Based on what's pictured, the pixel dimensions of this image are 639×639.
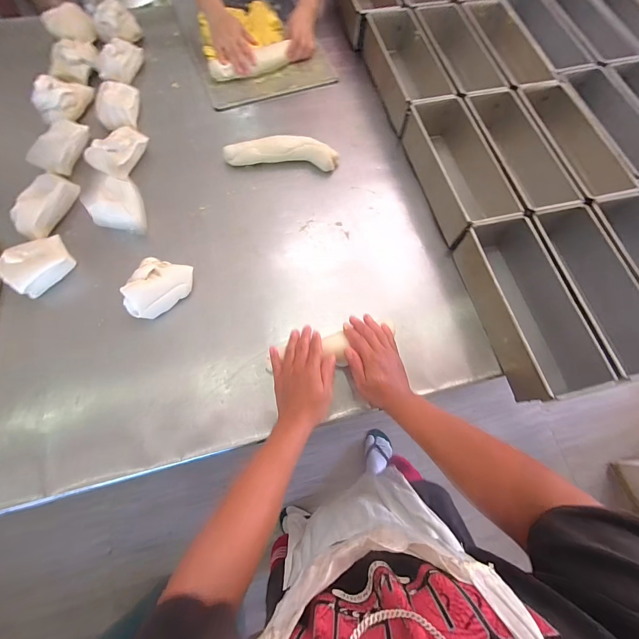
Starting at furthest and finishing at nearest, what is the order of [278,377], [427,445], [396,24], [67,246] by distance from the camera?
[396,24] → [67,246] → [278,377] → [427,445]

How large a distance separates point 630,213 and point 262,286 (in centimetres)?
74.3

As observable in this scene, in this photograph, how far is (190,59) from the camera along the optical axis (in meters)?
0.83

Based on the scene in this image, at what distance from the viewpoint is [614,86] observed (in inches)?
28.65

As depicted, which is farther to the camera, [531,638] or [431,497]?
[431,497]

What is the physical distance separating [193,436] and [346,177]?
61.5 centimetres

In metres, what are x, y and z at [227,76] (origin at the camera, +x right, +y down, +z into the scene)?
(-0.237, -0.627, 0.801)

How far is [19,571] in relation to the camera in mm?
1212

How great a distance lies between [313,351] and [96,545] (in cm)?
139.7

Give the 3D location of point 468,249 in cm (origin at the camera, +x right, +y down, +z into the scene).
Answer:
(27.9, -13.2, 58.4)

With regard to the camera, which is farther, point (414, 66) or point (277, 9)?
point (277, 9)

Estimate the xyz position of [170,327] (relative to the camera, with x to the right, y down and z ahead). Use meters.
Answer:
(-0.277, 0.015, 0.576)

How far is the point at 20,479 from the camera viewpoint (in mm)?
491

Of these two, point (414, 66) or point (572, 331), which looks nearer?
point (572, 331)

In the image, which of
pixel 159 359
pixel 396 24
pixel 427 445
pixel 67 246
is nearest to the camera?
pixel 427 445

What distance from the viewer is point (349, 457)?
1.30 m

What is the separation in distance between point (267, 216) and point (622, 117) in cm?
85.7

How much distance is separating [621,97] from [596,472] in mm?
1486

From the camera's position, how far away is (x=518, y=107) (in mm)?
683

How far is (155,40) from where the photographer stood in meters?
0.87

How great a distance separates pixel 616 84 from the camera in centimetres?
72.5

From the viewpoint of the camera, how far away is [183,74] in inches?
31.92

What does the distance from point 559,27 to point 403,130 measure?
564 millimetres
